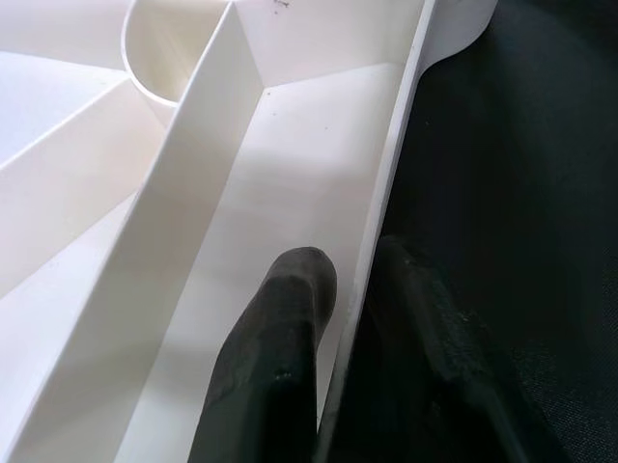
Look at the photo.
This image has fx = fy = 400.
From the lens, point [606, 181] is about 0.129 metres away.
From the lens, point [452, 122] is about 0.150 metres away.
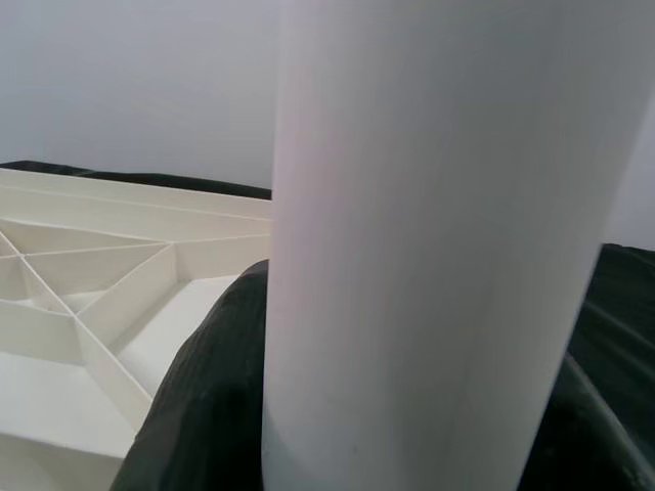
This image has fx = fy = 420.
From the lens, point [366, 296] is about 0.055 metres away.
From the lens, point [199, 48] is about 0.495 metres away.
